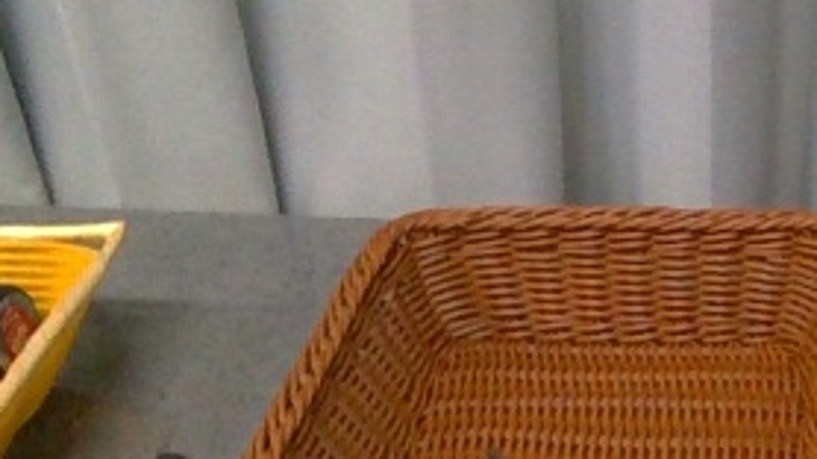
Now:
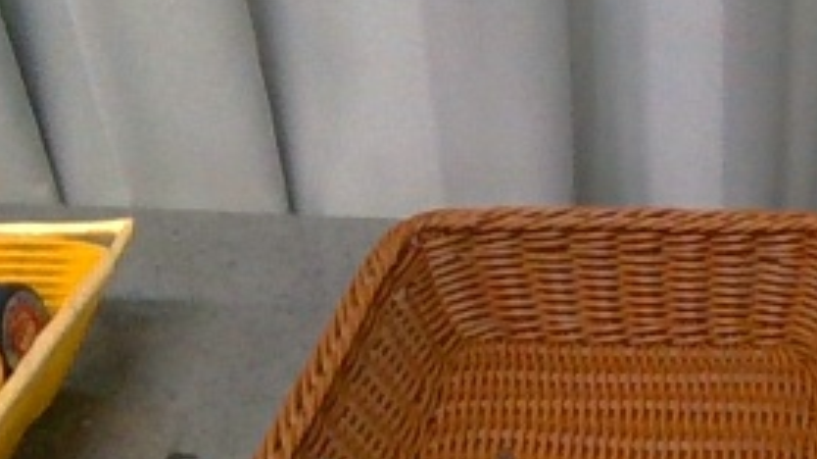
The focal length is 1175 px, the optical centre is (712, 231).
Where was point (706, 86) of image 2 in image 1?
[695, 86]
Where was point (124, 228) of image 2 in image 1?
[115, 230]
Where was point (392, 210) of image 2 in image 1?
[381, 210]
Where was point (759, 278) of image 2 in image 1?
[748, 276]
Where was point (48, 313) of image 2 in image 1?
[40, 315]
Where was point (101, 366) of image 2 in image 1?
[92, 368]
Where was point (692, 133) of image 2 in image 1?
[681, 133]
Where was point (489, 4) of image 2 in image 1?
[478, 5]
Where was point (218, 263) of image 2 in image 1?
[210, 264]
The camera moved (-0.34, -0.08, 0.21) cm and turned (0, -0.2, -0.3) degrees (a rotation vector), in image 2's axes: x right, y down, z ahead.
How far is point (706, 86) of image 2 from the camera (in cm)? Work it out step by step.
Same point in image 1: (695, 86)
Lens distortion: small
Corrected for the turn = (695, 86) rotated by (0, 0.2, 0.3) degrees = (700, 86)
Disparity in x = 700 - 706 = -6 px, too small to triangulate
Depth: about 64.7 cm
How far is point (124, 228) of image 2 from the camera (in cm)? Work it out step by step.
Same point in image 1: (115, 230)
Lens distortion: small
Corrected for the turn = (115, 230) rotated by (0, 0.2, 0.3) degrees = (120, 227)
Disparity in x = 120 - 124 = -4 px, too small to triangulate
Depth: about 56.4 cm
